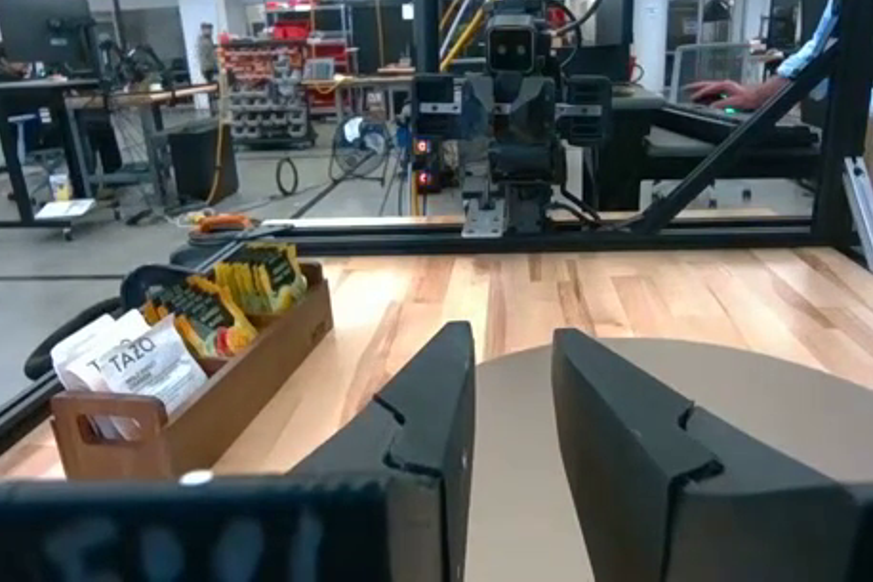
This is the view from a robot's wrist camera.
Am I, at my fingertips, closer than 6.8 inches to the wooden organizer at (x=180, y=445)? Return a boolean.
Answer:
False
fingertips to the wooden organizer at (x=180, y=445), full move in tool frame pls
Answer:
Left: 7.3 inches; down: 7.4 inches; forward: 8.4 inches
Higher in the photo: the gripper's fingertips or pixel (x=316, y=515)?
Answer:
The gripper's fingertips
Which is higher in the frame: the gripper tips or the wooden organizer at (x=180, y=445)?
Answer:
The gripper tips
